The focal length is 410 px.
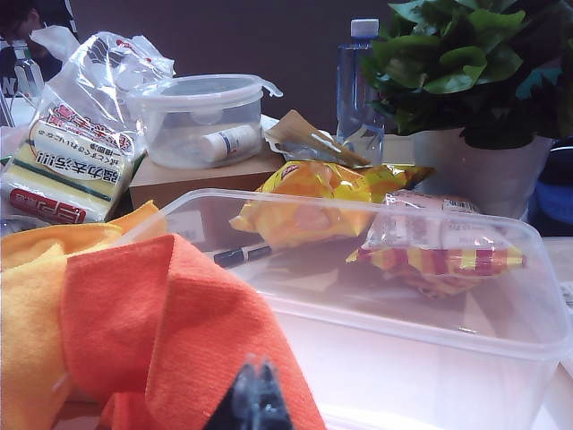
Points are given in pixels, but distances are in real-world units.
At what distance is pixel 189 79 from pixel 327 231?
1.051 feet

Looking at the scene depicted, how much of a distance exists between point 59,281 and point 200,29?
49.0 cm

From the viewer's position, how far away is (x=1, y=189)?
41.0cm

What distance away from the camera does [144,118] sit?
46.1 centimetres

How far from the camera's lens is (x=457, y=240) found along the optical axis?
1.086 feet

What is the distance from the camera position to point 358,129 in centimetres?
52.4

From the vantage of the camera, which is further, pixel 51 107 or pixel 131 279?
pixel 51 107

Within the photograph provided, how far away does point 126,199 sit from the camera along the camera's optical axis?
0.46m

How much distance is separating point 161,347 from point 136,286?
6.2cm

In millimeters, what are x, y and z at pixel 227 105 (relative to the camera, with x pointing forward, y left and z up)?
(451, 71, 120)

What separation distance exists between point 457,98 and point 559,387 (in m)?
0.23

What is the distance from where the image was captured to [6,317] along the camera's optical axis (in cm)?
23.8

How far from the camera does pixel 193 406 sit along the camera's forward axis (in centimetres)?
16.7

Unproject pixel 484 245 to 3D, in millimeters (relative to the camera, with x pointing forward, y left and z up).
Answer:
(319, -151, -25)

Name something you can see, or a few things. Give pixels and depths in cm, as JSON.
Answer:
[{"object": "box", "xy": [431, 314], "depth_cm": 35.3}, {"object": "orange cloth", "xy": [169, 331], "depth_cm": 17.5}]

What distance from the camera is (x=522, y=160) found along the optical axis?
414mm

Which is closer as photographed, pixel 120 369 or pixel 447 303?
pixel 120 369

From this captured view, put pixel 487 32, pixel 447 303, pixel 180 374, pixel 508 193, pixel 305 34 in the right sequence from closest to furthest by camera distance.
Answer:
1. pixel 180 374
2. pixel 487 32
3. pixel 447 303
4. pixel 508 193
5. pixel 305 34
